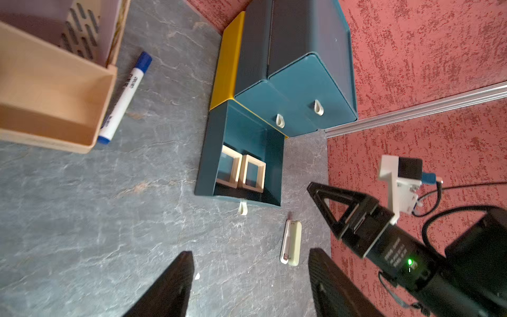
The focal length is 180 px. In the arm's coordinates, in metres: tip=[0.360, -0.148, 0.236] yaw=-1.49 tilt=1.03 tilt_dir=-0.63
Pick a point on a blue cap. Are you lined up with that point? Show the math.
Blue cap: at (143, 63)
Spot straight below the gripper: (129, 225)
Gap right in the picture ≈ -0.018 m (measured parallel to the ground, though from here the point appears right of the landing spot)
Gap up in the picture ≈ 0.221 m
Picture right, in the arm's axes = (cos(yaw), sin(yaw)) = (cos(-1.49), sin(-1.49)) = (0.081, -0.997)
Picture up, in the arm's axes = (-sin(yaw), cos(yaw)) = (0.997, 0.081)
Move = gap right · picture right + gap up · picture up = -0.018 · (0.081, -0.997) + 0.221 · (0.997, 0.081) = (0.219, 0.036) m
Goal = tip + move = (0.360, -0.148) + (0.219, 0.036) = (0.579, -0.112) m
Distance to move = √(0.219² + 0.036²) = 0.222 m
Lined up (within 0.02 m)? 0.222 ≥ 0.02, so no
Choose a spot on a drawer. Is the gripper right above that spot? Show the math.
Drawer: at (303, 82)
Spot straight below the gripper: (129, 225)
Gap right in the picture ≈ 0.134 m
Gap up in the picture ≈ 0.182 m
Picture right, in the arm's axes = (cos(yaw), sin(yaw)) = (cos(-1.49), sin(-1.49)) = (0.081, -0.997)
Picture up, in the arm's axes = (-sin(yaw), cos(yaw)) = (0.997, 0.081)
Move = gap right · picture right + gap up · picture up = 0.134 · (0.081, -0.997) + 0.182 · (0.997, 0.081) = (0.192, -0.119) m
Goal = tip + move = (0.360, -0.148) + (0.192, -0.119) = (0.552, -0.267) m
Distance to move = √(0.192² + (-0.119)²) = 0.226 m
Lined up (within 0.02 m)? 0.226 ≥ 0.02, so no
